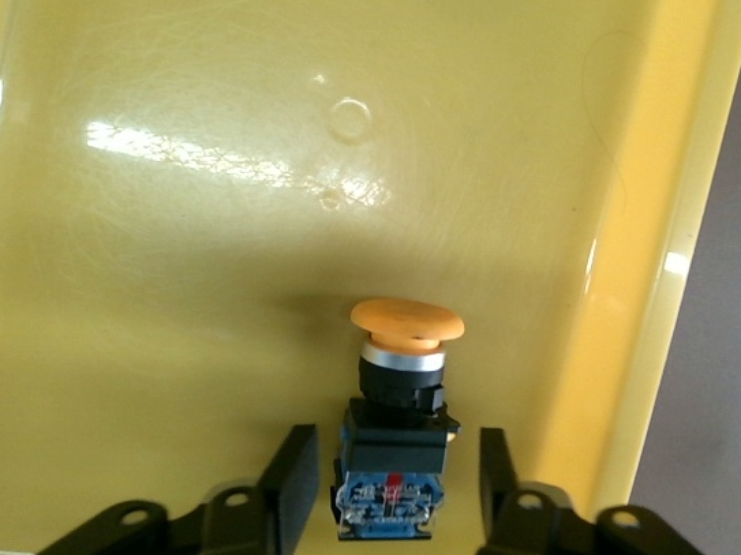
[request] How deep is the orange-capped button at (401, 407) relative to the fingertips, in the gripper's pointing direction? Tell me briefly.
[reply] About 0.5 inches, forward only.
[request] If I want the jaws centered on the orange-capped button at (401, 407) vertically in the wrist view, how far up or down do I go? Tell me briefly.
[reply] Looks like 0.4 inches up.
